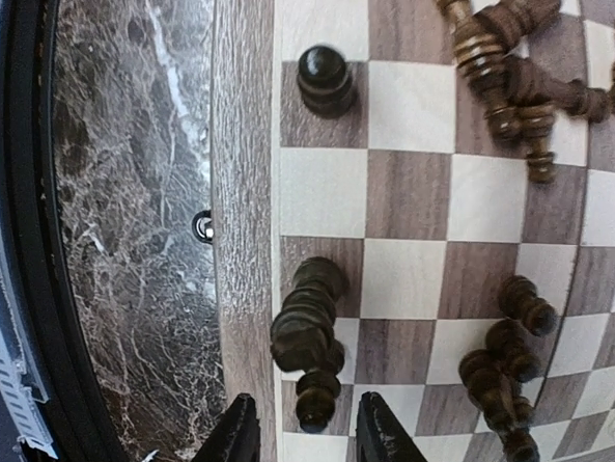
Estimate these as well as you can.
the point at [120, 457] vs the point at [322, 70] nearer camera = the point at [322, 70]
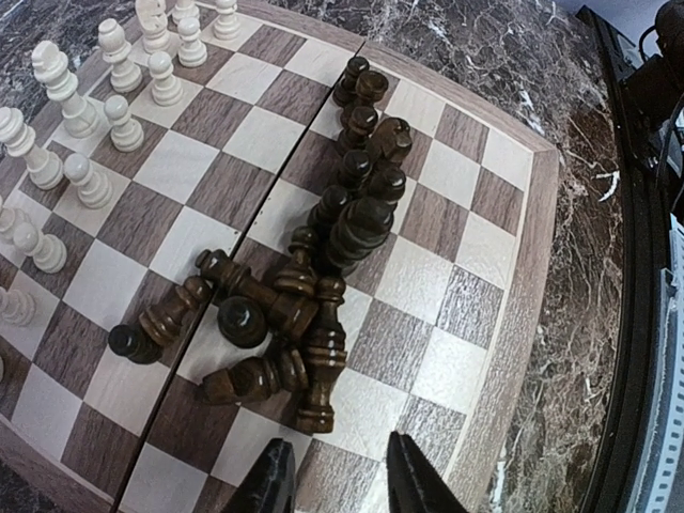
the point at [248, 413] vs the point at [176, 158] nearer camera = the point at [248, 413]
